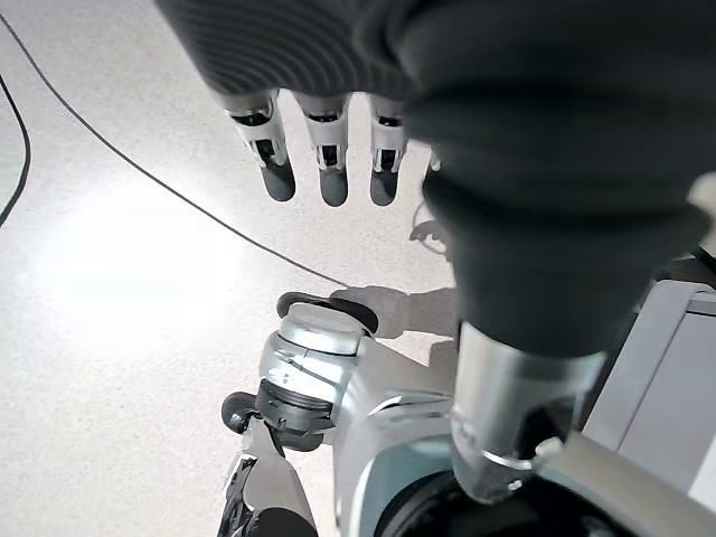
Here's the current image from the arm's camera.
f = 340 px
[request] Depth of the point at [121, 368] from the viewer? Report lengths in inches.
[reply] The camera is 24.0 in from the point at [121, 368].
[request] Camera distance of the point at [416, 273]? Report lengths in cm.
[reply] I'd estimate 72.3 cm.
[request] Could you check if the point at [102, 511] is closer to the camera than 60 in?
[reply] yes
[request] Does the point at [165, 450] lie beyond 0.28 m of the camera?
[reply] yes
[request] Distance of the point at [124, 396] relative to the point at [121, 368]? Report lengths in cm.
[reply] Somewhere around 5.0 cm.
